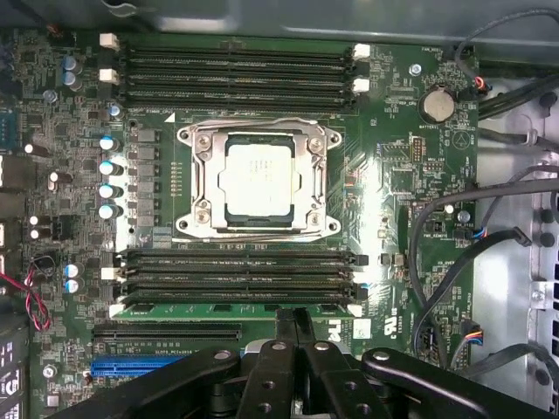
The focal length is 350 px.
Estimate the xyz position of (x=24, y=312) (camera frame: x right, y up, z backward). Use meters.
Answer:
(-0.159, -0.062, -0.212)

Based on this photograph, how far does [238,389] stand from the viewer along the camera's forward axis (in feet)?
0.314

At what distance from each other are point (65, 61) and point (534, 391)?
37.4 cm

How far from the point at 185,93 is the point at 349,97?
10.1 centimetres

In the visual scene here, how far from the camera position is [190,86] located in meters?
0.211

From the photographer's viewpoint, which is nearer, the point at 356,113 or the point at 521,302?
the point at 356,113

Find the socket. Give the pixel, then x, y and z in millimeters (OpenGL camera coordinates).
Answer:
(258, 179), at (-13, 21, -211)

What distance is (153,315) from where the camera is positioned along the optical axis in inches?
7.47

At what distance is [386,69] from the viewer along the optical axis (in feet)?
0.724

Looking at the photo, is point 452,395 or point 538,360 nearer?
point 452,395

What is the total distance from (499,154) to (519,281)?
9.2cm

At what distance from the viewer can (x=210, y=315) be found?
0.191 meters

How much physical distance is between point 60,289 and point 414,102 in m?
0.255

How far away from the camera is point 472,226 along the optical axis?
0.737ft

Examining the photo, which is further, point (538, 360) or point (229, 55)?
point (538, 360)

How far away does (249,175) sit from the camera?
0.692 feet

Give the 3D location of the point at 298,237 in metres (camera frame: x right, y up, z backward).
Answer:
(0.012, -0.015, -0.218)

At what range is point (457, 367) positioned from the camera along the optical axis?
0.227 metres
